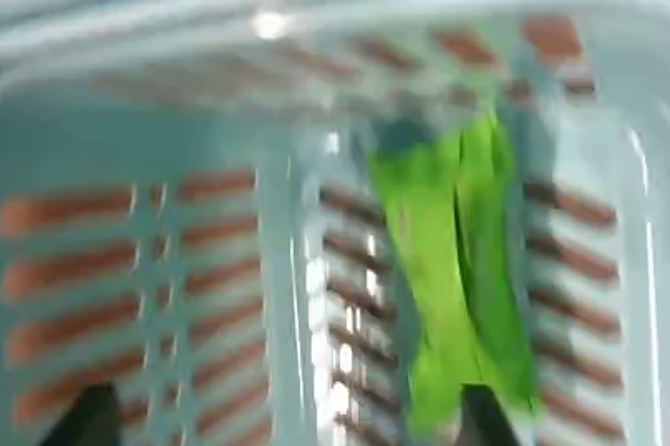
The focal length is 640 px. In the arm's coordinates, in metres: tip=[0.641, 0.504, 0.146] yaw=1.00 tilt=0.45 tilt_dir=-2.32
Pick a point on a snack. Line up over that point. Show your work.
Snack: at (460, 269)
Spot straight below the gripper: (420, 304)
Error right in the picture ≈ 0.016 m
Error up in the picture ≈ 0.015 m
Picture right, in the arm's axes = (cos(yaw), sin(yaw)) = (cos(1.00), sin(1.00)) = (0.540, 0.841)
Picture up, in the arm's axes = (-sin(yaw), cos(yaw)) = (-0.841, 0.540)
Move = error right × picture right + error up × picture up = 0.016 × (0.540, 0.841) + 0.015 × (-0.841, 0.540) = (-0.004, 0.022) m
Target = tip + move = (0.641, 0.504) + (-0.004, 0.022) = (0.637, 0.526) m
Distance to move = √((-0.004)² + 0.022²) = 0.022 m
Already lined up (within 0.02 m)? 0.022 ≥ 0.02, so no
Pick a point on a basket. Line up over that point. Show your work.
Basket: at (93, 37)
Spot straight below the gripper: (420, 304)
Error right in the picture ≈ -0.030 m
Error up in the picture ≈ 0.084 m
Picture right, in the arm's axes = (cos(yaw), sin(yaw)) = (cos(1.00), sin(1.00)) = (0.540, 0.841)
Picture up, in the arm's axes = (-sin(yaw), cos(yaw)) = (-0.841, 0.540)
Move = error right × picture right + error up × picture up = -0.030 × (0.540, 0.841) + 0.084 × (-0.841, 0.540) = (-0.087, 0.020) m
Target = tip + move = (0.641, 0.504) + (-0.087, 0.020) = (0.554, 0.524) m
Distance to move = √((-0.087)² + 0.020²) = 0.089 m
Already lined up (within 0.02 m)? 0.089 ≥ 0.02, so no
